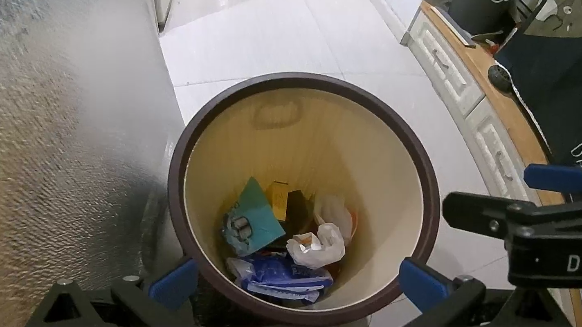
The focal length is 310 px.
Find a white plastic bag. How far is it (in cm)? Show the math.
Position in the image: (311, 251)
Endpoints: (292, 258), (342, 237)
Span in the image = √((342 - 292)² + (258 - 237)²) = 54 px
Physical span ≈ 7.0 cm
Depth = focal length · physical span / span in the image = 310 · 7.0 / 54 = 40.2 cm
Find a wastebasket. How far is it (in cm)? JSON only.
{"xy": [313, 133], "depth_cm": 38.7}
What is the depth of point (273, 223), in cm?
39.6
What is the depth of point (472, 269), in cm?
82.6
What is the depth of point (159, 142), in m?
0.411
